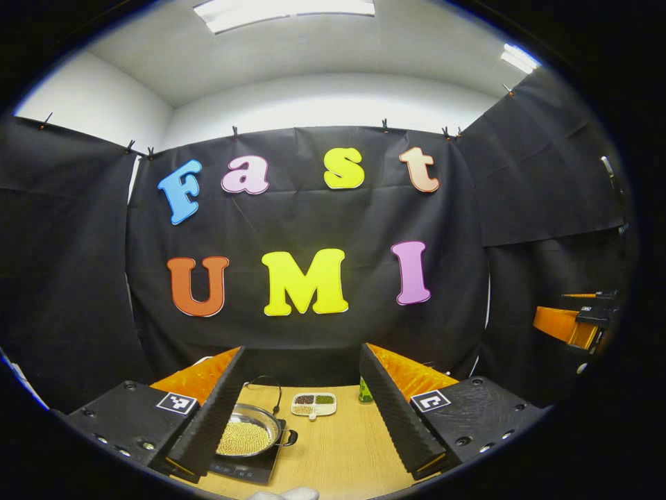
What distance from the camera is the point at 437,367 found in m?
0.795

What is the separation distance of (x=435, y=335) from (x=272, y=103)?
1.820 metres

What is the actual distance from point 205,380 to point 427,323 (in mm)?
935

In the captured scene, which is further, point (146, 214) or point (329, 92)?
point (329, 92)

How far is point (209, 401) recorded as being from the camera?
0.210 feet

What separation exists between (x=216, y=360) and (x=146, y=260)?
39.13 inches

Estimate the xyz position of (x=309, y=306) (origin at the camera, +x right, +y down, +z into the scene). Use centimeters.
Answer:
(-8.6, 24.6, 82.1)

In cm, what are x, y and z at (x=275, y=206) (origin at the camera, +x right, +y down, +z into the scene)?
(-23.0, -19.9, 85.3)

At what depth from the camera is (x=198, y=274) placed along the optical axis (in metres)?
0.786

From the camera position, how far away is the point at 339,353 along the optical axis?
0.797 m

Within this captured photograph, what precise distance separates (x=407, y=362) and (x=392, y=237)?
80.6 cm

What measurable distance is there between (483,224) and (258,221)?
1.025m

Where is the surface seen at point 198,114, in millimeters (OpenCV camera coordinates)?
(-1012, -1229, 1189)

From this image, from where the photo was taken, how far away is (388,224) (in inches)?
34.74

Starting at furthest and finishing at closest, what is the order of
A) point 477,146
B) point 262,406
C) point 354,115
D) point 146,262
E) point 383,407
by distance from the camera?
point 354,115
point 477,146
point 146,262
point 262,406
point 383,407

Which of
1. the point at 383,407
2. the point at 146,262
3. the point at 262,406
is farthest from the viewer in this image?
the point at 146,262

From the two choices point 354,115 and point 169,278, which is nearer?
point 169,278

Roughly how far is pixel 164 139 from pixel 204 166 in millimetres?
920

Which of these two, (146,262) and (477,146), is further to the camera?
(477,146)

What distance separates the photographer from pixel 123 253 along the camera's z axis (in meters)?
0.676

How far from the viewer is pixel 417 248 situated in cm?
87.2

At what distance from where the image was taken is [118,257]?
0.640m

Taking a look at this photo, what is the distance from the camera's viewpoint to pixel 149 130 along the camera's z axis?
40.09 inches
